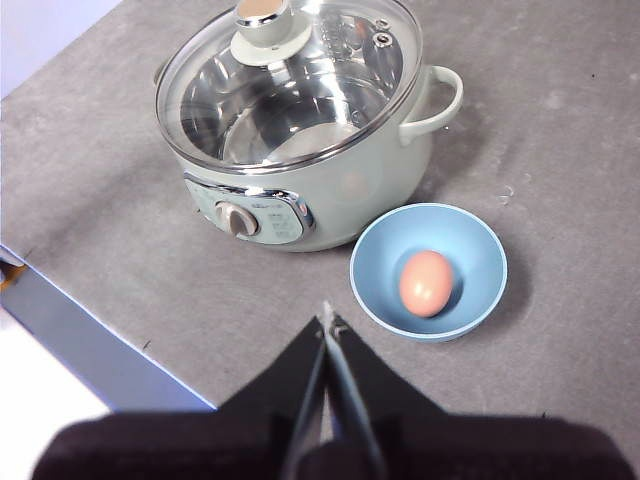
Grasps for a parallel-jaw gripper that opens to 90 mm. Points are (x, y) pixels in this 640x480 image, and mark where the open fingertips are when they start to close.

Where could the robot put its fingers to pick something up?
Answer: [[435, 281], [516, 278]]

